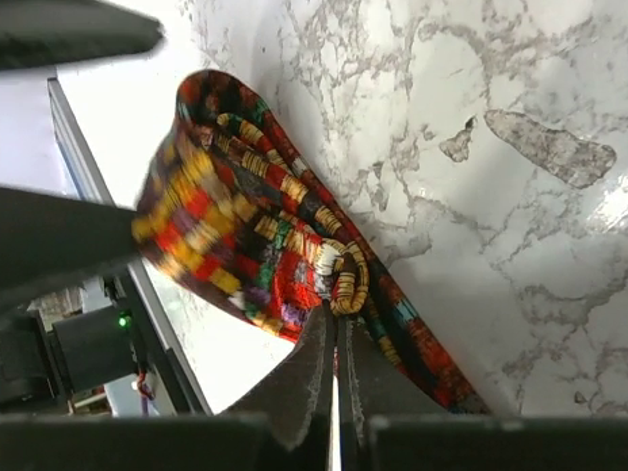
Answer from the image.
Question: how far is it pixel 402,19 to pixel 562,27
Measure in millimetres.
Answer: It's about 40mm.

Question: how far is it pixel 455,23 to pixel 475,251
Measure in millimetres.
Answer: It's about 47mm.

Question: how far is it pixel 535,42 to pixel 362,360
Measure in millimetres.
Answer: It's about 65mm.

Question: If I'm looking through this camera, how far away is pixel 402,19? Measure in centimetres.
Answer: About 11.5cm from the camera.

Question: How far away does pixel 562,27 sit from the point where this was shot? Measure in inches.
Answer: 3.3in, roughly.

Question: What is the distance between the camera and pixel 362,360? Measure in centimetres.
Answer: The camera is 10.0cm from pixel 362,360.

